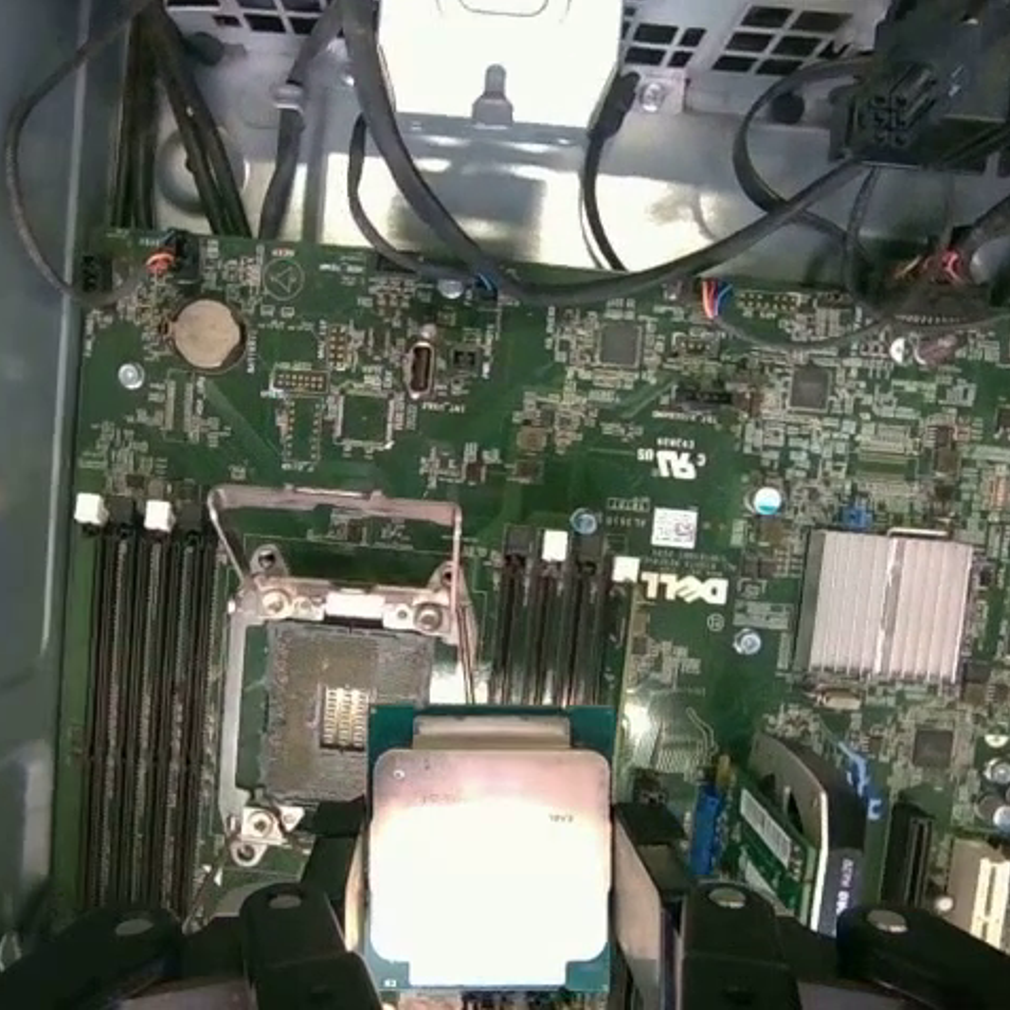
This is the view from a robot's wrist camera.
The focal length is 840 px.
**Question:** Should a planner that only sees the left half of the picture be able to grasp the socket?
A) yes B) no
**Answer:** A) yes

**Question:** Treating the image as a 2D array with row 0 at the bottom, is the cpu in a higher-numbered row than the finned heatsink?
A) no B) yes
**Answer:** A) no

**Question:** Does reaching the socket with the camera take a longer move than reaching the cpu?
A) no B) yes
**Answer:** B) yes

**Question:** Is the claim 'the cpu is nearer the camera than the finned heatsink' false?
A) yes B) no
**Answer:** B) no

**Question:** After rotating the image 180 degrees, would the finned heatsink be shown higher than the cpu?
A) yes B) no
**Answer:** B) no

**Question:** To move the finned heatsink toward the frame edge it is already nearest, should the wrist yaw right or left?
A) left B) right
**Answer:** A) left

